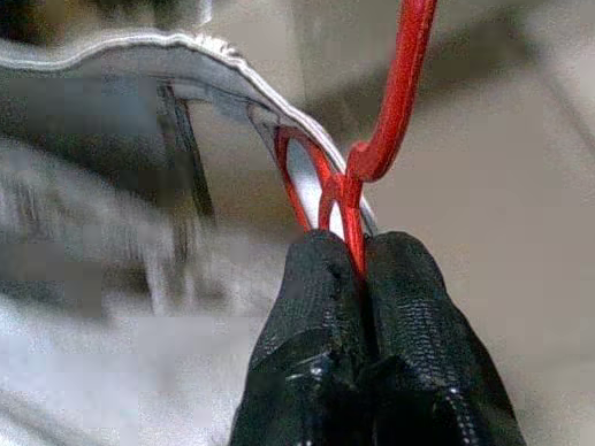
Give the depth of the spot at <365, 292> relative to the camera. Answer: 0.078m
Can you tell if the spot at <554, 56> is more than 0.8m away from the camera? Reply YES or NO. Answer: YES
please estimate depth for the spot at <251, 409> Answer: 0.061m
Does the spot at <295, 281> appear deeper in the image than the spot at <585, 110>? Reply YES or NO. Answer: NO
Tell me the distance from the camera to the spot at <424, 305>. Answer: 0.067m
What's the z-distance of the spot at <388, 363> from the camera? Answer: 0.062m
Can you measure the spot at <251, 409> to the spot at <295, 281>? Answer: 0.021m
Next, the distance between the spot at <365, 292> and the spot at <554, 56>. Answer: 1.146m
